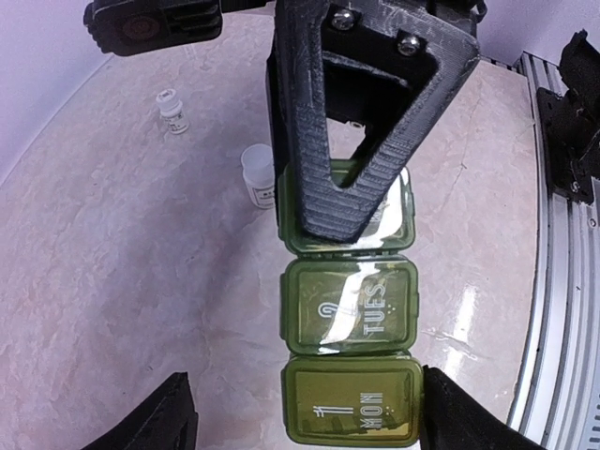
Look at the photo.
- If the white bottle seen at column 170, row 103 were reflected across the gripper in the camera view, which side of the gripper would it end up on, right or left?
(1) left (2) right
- 2
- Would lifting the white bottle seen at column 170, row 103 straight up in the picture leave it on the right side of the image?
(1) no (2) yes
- 1
